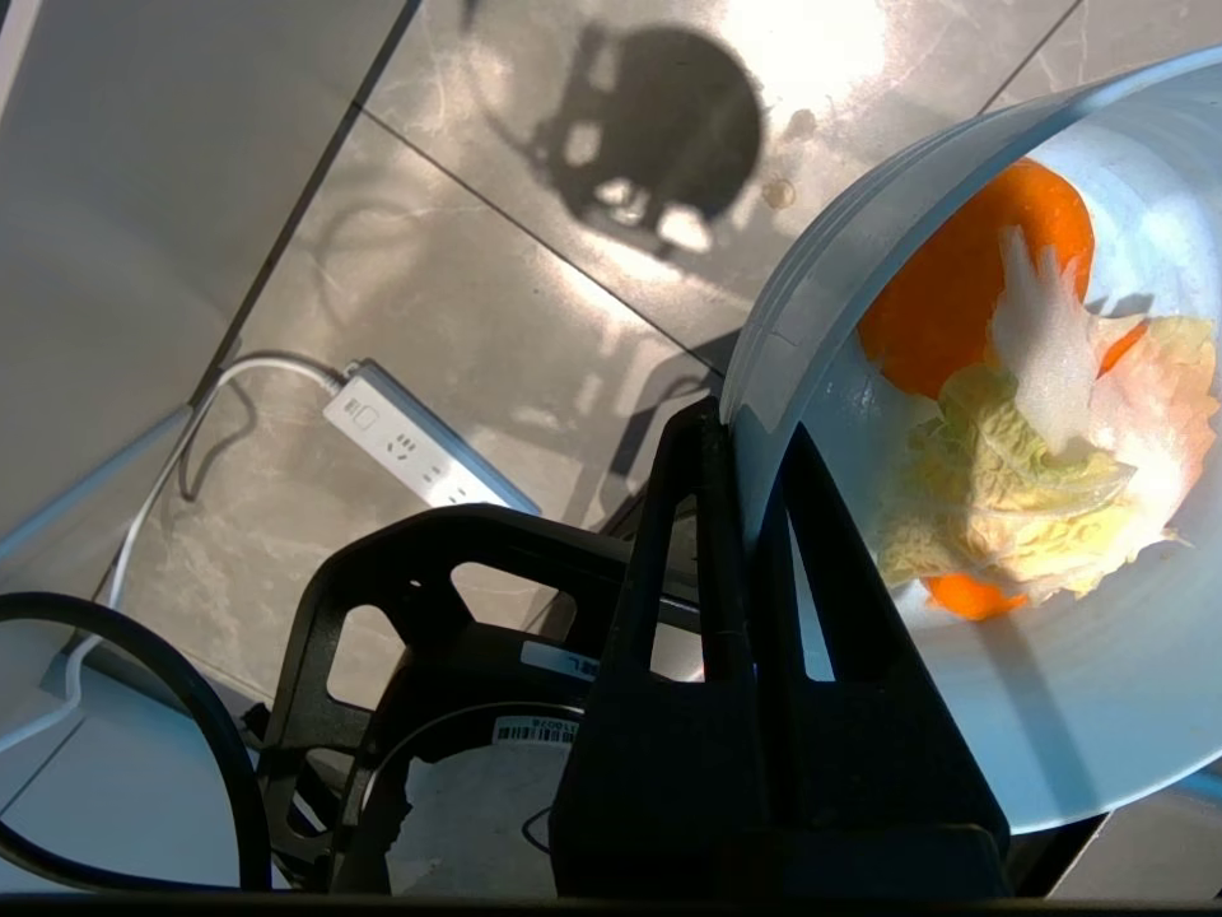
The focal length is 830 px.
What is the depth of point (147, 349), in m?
0.49
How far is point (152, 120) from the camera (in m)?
0.33
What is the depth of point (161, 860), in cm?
74.1
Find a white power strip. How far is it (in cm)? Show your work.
Location: (374, 412)
Edge pixels: (408, 486), (454, 432)
Span in the image = √((454 - 408)² + (486 - 432)²) = 71 px
Physical span ≈ 6.3 cm
Distance = focal length · physical span / span in the image = 830 · 6.3 / 71 = 73.6 cm
